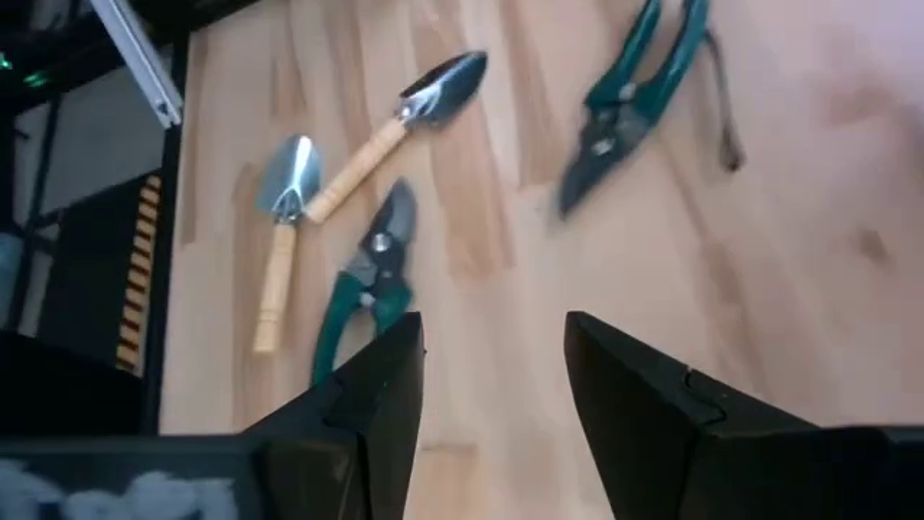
For the snips located at x=635, y=87 to be centred across the width of the image, it must move to the left.
With respect to the snips located at x=635, y=87, the shears located at x=363, y=282 is positioned to the left in the frame.
Since the trowels located at x=426, y=93 won't move, the snips located at x=635, y=87 must go to the left in the image to meet it.
Along the image's vertical axis, the trowels located at x=426, y=93 is displaced from the shears located at x=363, y=282 in this direction: up.
